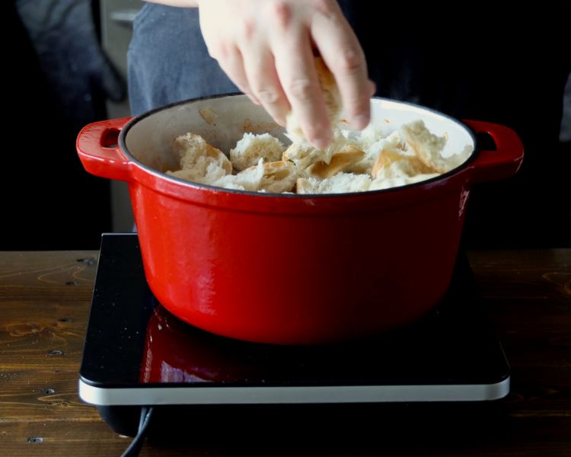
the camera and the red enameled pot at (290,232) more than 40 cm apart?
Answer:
yes
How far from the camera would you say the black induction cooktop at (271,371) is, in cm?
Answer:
Roughly 84.0 cm.
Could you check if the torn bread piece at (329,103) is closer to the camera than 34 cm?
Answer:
no
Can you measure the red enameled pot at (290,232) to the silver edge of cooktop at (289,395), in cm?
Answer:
They're about 11.2 cm apart.
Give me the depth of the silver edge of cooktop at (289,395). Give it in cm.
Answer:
It's 82.5 cm away.
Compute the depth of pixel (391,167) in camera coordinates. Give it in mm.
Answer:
That's 886 mm.
